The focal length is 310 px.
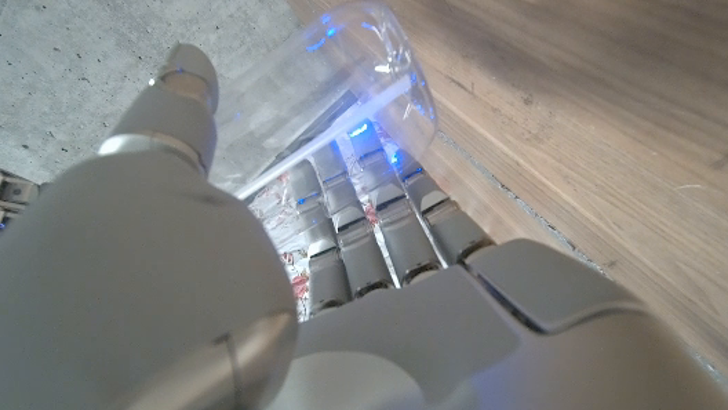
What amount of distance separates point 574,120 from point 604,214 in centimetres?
7.3

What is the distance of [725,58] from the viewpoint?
0.094 metres

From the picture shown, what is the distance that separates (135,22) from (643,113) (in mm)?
794

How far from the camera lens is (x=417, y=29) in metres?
0.254

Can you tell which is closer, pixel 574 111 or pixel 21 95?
pixel 574 111

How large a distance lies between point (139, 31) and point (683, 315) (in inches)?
34.10

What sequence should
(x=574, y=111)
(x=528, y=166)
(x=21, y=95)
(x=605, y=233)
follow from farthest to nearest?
(x=21, y=95) > (x=528, y=166) > (x=605, y=233) > (x=574, y=111)

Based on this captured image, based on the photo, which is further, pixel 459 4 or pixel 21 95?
pixel 21 95

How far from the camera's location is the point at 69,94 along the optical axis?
2.045 feet

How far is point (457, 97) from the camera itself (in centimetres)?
27.6

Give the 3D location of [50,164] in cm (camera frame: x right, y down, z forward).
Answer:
(-68.1, -7.9, 67.7)

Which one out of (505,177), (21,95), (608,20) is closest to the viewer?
(608,20)

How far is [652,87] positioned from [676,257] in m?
0.106

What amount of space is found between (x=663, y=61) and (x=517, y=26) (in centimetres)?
6.7

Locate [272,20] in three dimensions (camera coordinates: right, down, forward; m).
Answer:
(-0.214, -0.396, 0.739)

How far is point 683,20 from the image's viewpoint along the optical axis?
97 mm

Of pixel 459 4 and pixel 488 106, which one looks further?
pixel 488 106

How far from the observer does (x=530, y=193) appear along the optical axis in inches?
10.99

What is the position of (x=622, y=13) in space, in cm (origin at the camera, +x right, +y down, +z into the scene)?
(9.1, -6.2, 11.1)

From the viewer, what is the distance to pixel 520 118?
0.693ft

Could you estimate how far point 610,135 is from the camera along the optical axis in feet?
0.502

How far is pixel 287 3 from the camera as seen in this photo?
0.729 m

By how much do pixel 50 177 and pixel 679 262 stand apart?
1.020 m
